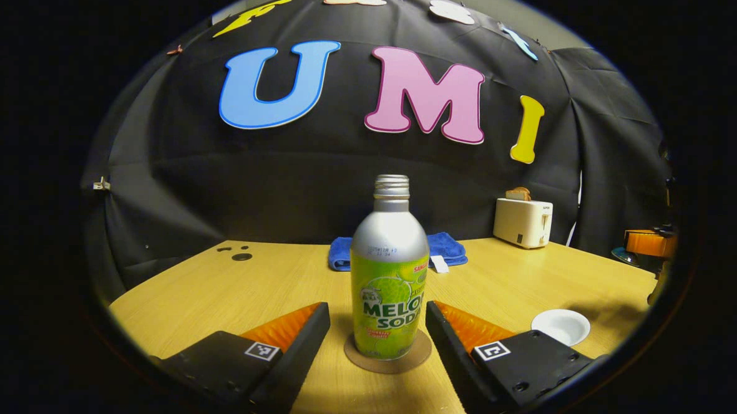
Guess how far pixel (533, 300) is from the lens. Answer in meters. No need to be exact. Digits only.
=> 0.21
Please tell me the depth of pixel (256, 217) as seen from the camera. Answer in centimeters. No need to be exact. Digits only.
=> 48
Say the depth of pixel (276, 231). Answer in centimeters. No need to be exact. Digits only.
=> 50
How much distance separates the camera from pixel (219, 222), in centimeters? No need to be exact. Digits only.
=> 47
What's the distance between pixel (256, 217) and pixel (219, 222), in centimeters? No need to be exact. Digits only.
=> 14
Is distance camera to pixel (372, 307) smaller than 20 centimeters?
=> yep
